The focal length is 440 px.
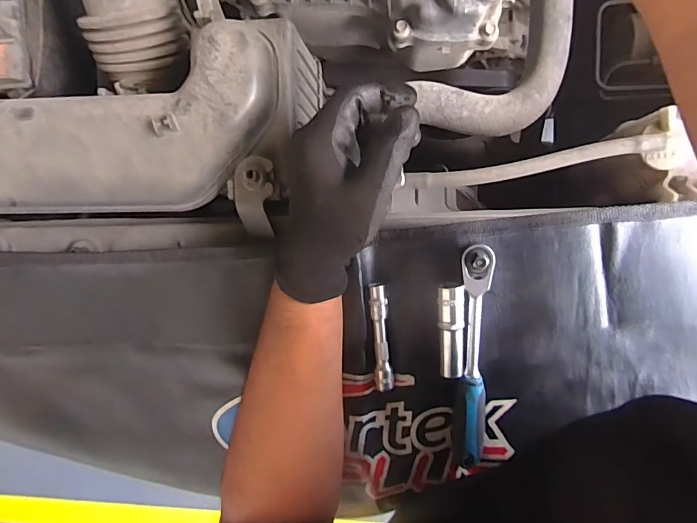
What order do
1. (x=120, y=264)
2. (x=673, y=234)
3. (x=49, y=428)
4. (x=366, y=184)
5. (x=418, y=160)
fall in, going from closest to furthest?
1. (x=366, y=184)
2. (x=673, y=234)
3. (x=120, y=264)
4. (x=49, y=428)
5. (x=418, y=160)

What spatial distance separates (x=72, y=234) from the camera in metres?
0.431

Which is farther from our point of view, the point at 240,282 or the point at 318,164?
the point at 240,282

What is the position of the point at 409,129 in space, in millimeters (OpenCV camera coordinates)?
(39, -83, 277)

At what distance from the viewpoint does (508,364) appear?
0.371m

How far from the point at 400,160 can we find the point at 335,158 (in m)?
0.043

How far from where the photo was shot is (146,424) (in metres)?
0.445

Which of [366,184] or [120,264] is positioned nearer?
[366,184]

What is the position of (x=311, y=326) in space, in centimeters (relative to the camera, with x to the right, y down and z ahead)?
(-2.7, 4.8, 32.8)

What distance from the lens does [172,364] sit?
419mm

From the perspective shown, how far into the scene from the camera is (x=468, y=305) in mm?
363

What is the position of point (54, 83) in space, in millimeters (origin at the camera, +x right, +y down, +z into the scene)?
(-288, -176, 450)

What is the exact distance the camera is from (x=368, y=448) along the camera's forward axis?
0.407 m

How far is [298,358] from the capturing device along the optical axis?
1.085 ft

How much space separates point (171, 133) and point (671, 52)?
325mm

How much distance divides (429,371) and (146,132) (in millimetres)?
299

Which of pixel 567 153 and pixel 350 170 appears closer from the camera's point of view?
pixel 350 170

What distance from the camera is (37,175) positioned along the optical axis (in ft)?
1.204

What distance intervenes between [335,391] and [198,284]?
5.98 inches

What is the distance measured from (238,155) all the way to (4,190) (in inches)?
7.65

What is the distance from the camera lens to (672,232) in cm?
33.2

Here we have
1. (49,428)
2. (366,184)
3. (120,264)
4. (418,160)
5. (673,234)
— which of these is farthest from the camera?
(418,160)

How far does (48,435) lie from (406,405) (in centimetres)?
35.9
